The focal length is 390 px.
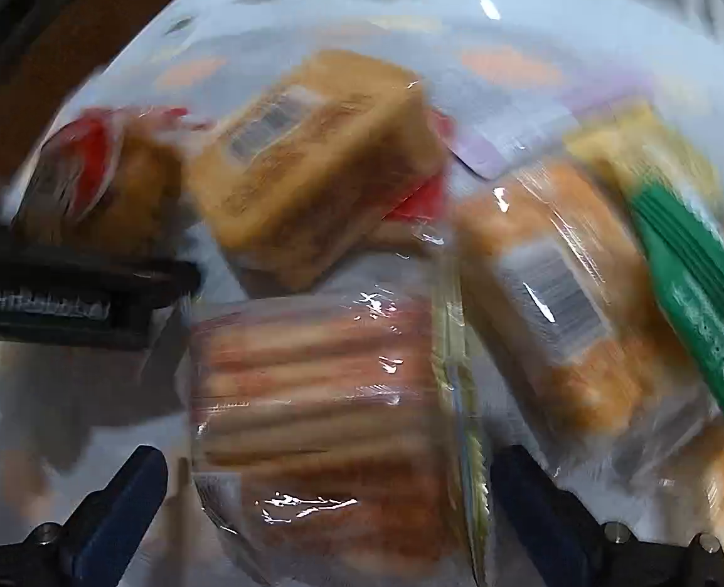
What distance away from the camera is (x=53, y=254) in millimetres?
79

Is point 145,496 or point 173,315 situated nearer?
point 145,496

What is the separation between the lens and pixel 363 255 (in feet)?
0.424

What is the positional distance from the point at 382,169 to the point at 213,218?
0.162ft

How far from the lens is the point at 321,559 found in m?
0.075

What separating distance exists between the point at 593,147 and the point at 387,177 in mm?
81

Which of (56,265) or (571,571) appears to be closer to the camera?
(571,571)

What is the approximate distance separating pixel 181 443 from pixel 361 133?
0.116m

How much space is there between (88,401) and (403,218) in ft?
0.483

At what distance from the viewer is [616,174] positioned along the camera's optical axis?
10.6 cm

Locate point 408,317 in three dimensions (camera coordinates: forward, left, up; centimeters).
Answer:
(9.1, -1.1, -0.6)

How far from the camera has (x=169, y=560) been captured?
99mm

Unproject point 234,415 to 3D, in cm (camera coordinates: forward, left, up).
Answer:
(8.2, 2.9, -2.8)

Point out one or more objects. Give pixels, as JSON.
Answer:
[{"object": "clear biscuit pack", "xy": [322, 434]}]

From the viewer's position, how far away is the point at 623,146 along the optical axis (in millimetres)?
109

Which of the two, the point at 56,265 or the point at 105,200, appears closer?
the point at 56,265

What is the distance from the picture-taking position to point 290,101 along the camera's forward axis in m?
0.109

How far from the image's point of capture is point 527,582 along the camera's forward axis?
83mm
